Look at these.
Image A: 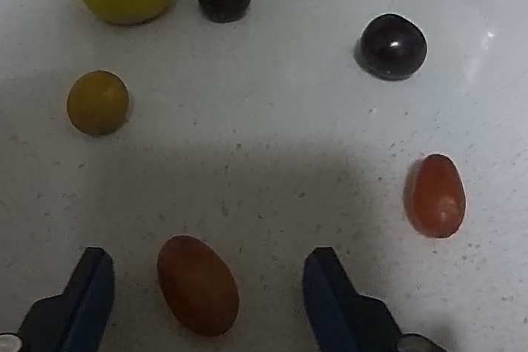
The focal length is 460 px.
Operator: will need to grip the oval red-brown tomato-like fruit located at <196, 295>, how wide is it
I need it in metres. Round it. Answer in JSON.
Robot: {"answer_m": 0.02}
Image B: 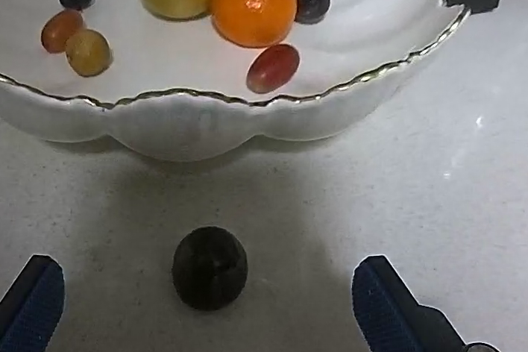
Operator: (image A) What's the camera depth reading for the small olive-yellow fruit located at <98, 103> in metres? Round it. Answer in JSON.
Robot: {"answer_m": 0.16}
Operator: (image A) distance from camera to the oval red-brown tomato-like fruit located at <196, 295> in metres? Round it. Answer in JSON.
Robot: {"answer_m": 0.11}
